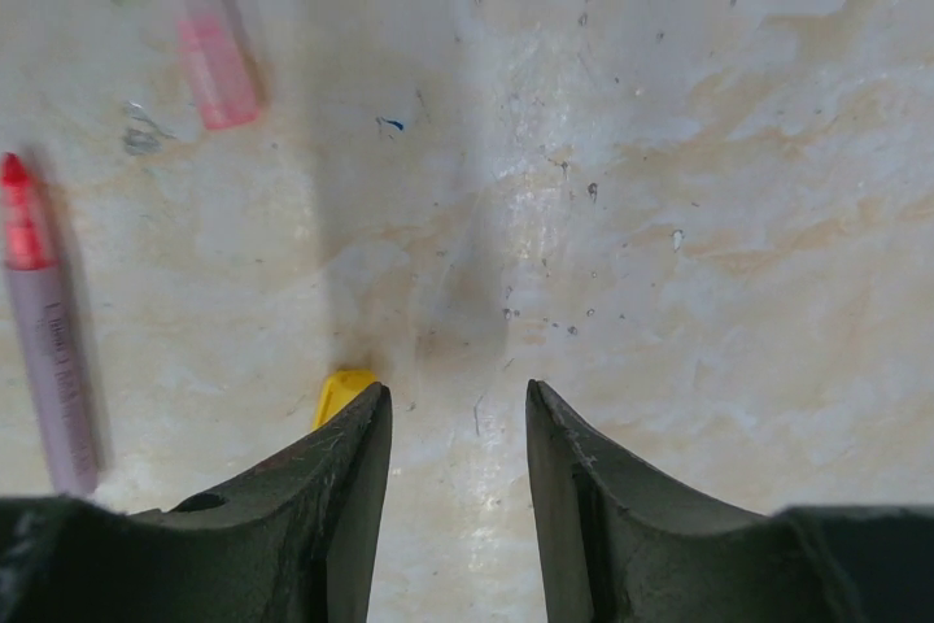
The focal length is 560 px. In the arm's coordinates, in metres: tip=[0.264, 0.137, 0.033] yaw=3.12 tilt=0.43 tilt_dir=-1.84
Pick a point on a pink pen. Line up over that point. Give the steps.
Pink pen: pixel (35, 288)
Going straight down, the gripper lands at: (452, 354)
Offset right in the image ≈ -0.102 m
Offset up in the image ≈ 0.030 m
Image right, in the arm's axes = (cos(yaw), sin(yaw)) = (cos(3.12), sin(3.12)) = (-1.000, 0.022)
Image up, in the arm's axes = (-sin(yaw), cos(yaw)) = (-0.022, -1.000)
Move = offset right × image right + offset up × image up = -0.102 × (-1.000, 0.022) + 0.030 × (-0.022, -1.000) = (0.101, -0.032) m
Goal = tip + move = (0.264, 0.137) + (0.101, -0.032) = (0.365, 0.105) m
Distance to move = √(0.101² + (-0.032)²) = 0.106 m
Lined up already (within 0.02 m)? 0.106 ≥ 0.02, so no
